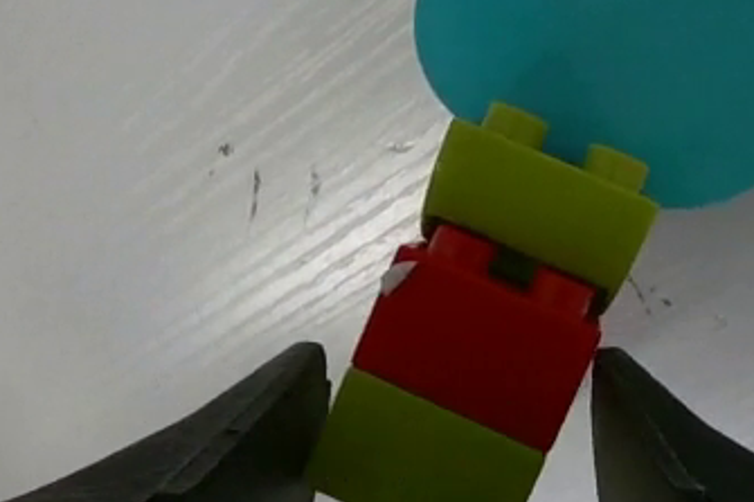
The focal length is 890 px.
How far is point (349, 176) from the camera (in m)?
0.190
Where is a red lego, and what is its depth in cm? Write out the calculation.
Position in the image: (487, 350)
Opposite edges: (383, 288), (581, 375)
Span in pixels = sqrt((581 - 383)^2 + (375 - 288)^2) = 216 px
True span ≈ 3.0 cm
Depth = focal length * true span / span in pixels = 890 * 3.0 / 216 = 12.4 cm
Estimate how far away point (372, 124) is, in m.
0.185
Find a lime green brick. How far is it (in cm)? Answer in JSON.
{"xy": [422, 469], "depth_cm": 12.5}
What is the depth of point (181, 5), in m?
0.186
